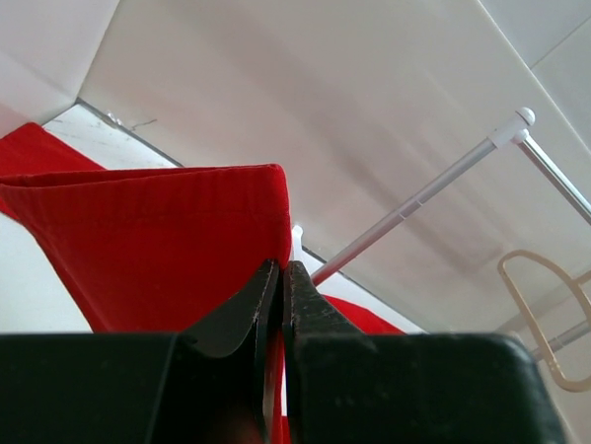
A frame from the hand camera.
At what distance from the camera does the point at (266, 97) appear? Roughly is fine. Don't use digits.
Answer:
seventy centimetres
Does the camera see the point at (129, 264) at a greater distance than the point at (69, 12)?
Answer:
no
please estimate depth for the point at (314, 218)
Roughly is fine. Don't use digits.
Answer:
eighty-five centimetres
